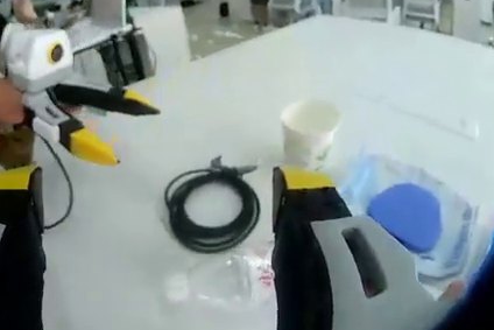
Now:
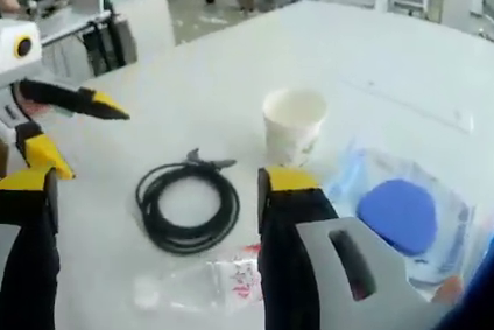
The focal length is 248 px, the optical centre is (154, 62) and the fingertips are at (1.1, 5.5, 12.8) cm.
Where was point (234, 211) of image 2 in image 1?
[255, 213]
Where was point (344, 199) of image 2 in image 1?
[355, 201]
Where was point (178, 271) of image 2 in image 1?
[204, 267]
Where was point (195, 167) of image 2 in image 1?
[218, 173]
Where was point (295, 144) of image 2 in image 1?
[310, 150]
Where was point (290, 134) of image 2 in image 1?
[306, 141]
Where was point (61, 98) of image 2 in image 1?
[94, 99]
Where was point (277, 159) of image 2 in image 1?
[294, 165]
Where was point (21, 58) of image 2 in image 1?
[55, 64]
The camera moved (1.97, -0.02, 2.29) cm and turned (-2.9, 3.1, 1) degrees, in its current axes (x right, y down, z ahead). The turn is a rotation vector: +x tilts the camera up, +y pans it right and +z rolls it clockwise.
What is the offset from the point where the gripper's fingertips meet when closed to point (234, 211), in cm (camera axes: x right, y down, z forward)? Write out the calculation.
In image 1: (255, 213)
Lens distortion: too large to triangulate
Depth ≈ 20.6 cm
Right of the camera ≈ 8.0 cm
Down from the camera ≈ 14.8 cm
From the fingertips = (right, down, depth) - fingertips = (8.0, 14.8, 20.6) - (1.1, 5.5, 12.8) = (6.9, 9.3, 7.8) cm
Between the fingers? no
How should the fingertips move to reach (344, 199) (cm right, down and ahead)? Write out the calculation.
In image 1: (355, 201)
Lens distortion: too large to triangulate
Depth ≈ 15.9 cm
Right of the camera ≈ 18.4 cm
Down from the camera ≈ 13.3 cm
From the fingertips = (right, down, depth) - fingertips = (18.4, 13.3, 15.9) - (1.1, 5.5, 12.8) = (17.3, 7.8, 3.1) cm
Between the fingers? no
